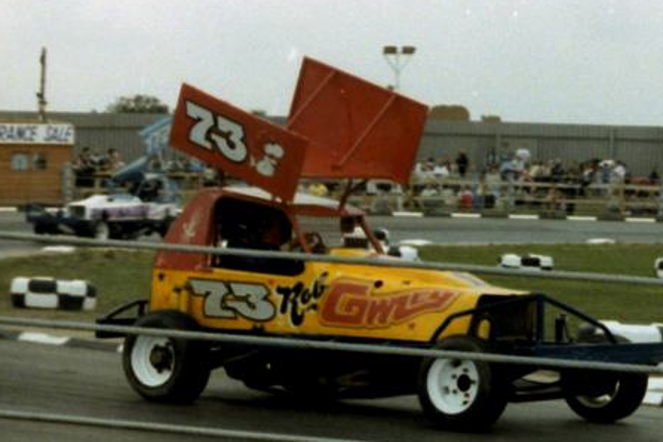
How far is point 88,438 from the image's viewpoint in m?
7.53

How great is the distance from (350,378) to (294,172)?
1333 millimetres

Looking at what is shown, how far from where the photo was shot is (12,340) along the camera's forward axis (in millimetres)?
12598

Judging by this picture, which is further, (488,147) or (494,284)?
(488,147)

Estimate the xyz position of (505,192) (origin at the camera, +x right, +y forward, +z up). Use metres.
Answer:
(4.37, 38.23, 0.73)

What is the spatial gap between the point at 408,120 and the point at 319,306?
168cm

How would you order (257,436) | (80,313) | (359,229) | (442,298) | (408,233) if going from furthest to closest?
(408,233), (80,313), (359,229), (442,298), (257,436)

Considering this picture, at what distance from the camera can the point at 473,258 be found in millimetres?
23240

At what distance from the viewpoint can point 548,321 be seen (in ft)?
46.2

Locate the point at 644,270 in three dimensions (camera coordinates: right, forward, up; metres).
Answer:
(4.42, 21.36, -0.70)

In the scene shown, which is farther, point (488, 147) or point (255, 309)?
point (488, 147)

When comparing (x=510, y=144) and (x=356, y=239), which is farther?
(x=510, y=144)

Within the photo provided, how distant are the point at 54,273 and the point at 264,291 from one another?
10749 millimetres

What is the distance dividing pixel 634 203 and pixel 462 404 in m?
29.4

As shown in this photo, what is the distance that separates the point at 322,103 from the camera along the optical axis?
34.0 feet

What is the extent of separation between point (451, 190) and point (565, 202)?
9.49 ft

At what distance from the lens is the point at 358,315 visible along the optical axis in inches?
357

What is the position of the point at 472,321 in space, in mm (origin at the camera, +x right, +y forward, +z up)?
(809, 8708, -575)

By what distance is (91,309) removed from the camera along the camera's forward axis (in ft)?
47.6

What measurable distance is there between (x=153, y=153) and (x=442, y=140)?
47.2 feet

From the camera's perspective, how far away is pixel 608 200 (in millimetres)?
37350

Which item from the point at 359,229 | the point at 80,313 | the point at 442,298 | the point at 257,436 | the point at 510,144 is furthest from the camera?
the point at 510,144

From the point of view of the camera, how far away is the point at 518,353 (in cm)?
864
